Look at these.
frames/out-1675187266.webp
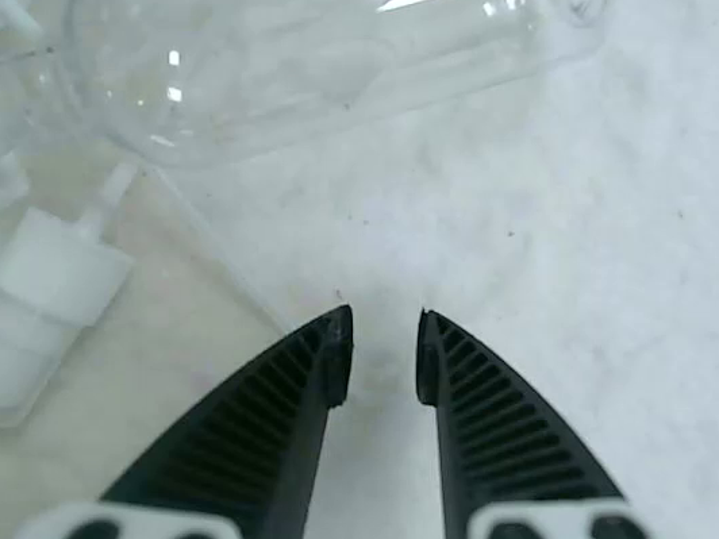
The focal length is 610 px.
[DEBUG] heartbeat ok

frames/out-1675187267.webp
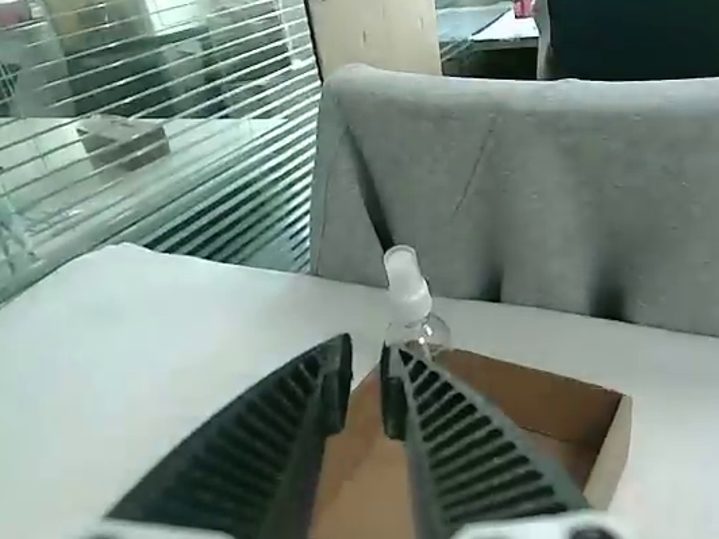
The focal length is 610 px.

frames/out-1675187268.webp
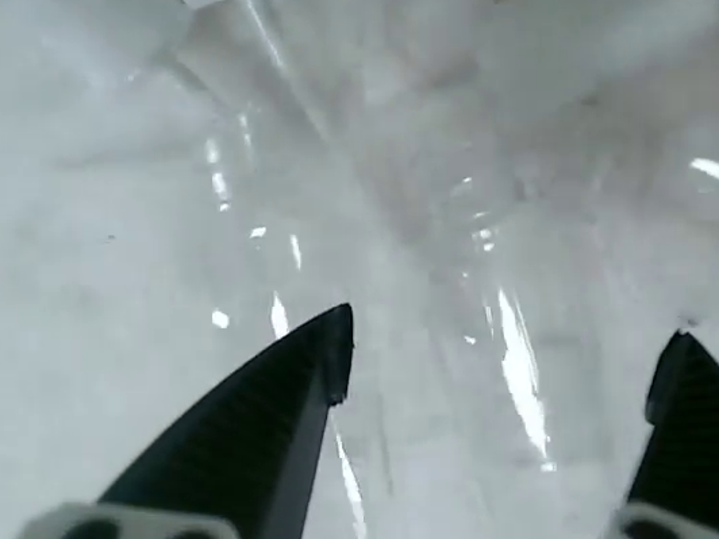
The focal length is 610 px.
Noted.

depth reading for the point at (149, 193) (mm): 148
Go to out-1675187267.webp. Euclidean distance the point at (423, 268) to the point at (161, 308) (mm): 264
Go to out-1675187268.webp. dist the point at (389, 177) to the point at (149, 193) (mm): 57
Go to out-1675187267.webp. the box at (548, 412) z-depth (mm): 374
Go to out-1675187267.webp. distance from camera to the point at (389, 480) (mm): 379
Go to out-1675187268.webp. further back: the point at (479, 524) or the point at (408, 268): point at (479, 524)
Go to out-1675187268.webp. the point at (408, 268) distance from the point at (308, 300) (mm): 27
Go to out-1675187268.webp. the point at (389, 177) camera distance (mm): 137
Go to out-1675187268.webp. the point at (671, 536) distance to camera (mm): 72
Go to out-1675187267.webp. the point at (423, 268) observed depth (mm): 533
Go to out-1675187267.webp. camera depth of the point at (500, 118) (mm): 387
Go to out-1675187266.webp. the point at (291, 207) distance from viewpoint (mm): 146
